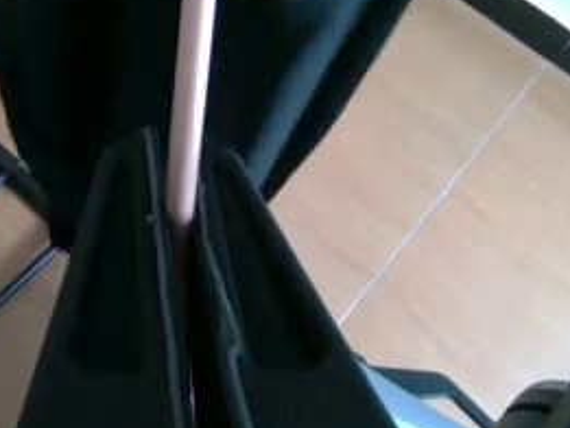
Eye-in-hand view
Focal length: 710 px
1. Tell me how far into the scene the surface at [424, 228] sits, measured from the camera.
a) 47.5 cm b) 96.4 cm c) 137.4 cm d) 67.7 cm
c) 137.4 cm
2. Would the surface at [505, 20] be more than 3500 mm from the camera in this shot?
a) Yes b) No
b) No
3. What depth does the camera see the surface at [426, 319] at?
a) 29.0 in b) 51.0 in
b) 51.0 in
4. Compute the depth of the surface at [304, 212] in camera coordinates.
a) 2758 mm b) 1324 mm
b) 1324 mm
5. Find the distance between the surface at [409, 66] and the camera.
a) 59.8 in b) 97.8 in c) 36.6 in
a) 59.8 in
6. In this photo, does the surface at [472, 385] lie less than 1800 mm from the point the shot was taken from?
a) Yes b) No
a) Yes
